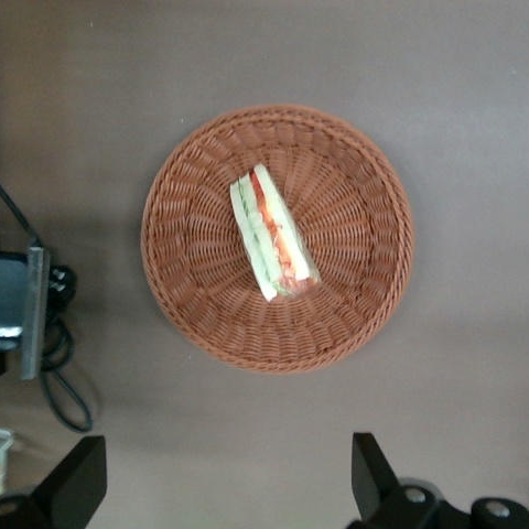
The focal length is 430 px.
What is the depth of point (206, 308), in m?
0.512
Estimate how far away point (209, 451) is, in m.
0.582
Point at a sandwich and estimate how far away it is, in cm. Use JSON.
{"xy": [271, 234], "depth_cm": 41.3}
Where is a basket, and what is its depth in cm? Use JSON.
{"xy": [364, 281], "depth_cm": 50.4}
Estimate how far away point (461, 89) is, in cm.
47.0
